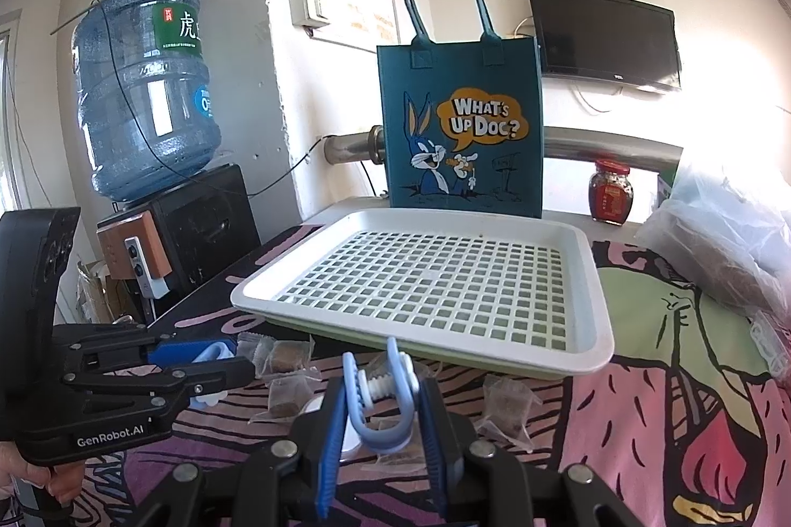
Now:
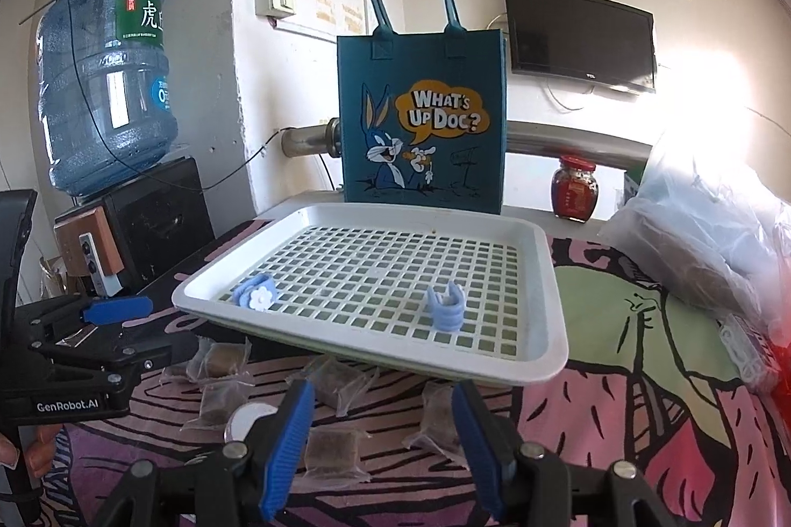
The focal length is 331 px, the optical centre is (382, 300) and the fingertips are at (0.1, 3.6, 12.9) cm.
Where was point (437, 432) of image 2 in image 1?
[500, 419]
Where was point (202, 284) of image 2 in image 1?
[259, 286]
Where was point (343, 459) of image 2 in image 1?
[415, 445]
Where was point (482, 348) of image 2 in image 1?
[534, 343]
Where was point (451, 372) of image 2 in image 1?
[511, 364]
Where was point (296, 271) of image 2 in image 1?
[351, 274]
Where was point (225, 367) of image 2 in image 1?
[290, 363]
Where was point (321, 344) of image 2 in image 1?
[383, 341]
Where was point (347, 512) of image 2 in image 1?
[416, 496]
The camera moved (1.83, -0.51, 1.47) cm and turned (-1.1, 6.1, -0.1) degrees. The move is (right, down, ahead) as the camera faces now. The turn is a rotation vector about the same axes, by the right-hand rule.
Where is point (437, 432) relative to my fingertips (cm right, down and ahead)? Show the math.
Match in image 1: (500, 419)
Lens distortion: too large to triangulate
Depth by eye ≈ 15.6 cm
Right of the camera ≈ 2.8 cm
Down from the camera ≈ 6.6 cm
From the fingertips = (right, down, depth) - fingertips = (2.8, 6.6, 15.6) - (0.1, 3.6, 12.9) = (2.7, 3.0, 2.7) cm
If I closed now, would that point be between the fingertips? no
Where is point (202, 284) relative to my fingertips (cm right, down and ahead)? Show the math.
Match in image 1: (259, 286)
Lens distortion: too large to triangulate
Depth by eye ≈ 28.3 cm
Right of the camera ≈ -17.3 cm
Down from the camera ≈ -1.5 cm
From the fingertips = (right, down, depth) - fingertips = (-17.3, -1.5, 28.3) - (0.1, 3.6, 12.9) = (-17.4, -5.1, 15.4) cm
If I closed now, would that point be between the fingertips? no
